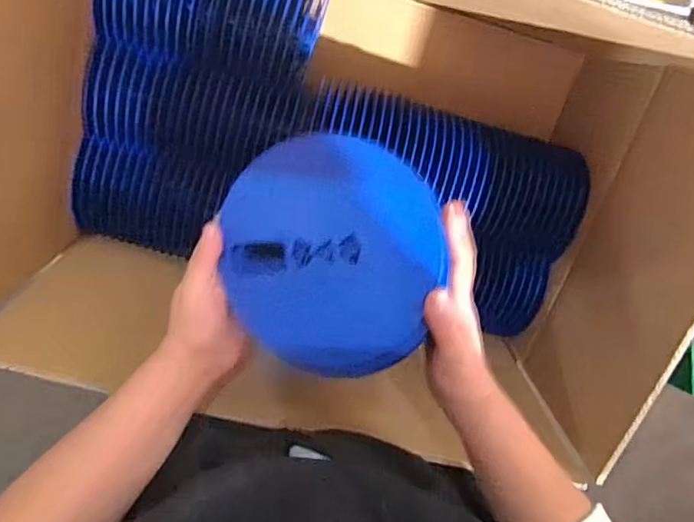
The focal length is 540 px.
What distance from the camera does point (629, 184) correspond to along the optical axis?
63.3 centimetres

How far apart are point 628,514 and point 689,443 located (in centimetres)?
36.2

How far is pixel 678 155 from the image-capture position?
0.57 meters

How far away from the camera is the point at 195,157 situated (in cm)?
65.2

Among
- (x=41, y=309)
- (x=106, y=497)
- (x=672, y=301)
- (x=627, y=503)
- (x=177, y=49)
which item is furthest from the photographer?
(x=627, y=503)

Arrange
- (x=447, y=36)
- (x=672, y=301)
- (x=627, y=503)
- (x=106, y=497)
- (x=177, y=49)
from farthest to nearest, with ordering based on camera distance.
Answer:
(x=627, y=503), (x=447, y=36), (x=177, y=49), (x=672, y=301), (x=106, y=497)

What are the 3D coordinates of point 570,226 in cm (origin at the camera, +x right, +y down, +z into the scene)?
(29.0, -4.5, 70.6)

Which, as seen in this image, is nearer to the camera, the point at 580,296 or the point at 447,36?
the point at 580,296

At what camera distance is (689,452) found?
1.74 m

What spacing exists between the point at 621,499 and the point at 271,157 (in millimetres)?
2027

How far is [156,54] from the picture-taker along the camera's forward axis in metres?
0.60

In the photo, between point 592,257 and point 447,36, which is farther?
point 447,36

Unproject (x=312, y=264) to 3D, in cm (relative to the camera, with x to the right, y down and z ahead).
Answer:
(-2.7, 0.3, 41.8)

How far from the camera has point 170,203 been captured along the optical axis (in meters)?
0.67

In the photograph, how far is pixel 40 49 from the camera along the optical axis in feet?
1.66

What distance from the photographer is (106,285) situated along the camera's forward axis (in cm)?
69.7

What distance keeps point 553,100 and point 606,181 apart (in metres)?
0.20

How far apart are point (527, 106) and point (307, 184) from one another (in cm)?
54.3

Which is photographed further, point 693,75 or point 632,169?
point 632,169

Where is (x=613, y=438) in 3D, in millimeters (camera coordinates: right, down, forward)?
(275, 184, 565)

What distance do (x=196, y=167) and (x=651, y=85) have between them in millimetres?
544

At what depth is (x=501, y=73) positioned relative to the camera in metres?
0.82

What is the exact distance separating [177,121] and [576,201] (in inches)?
20.11
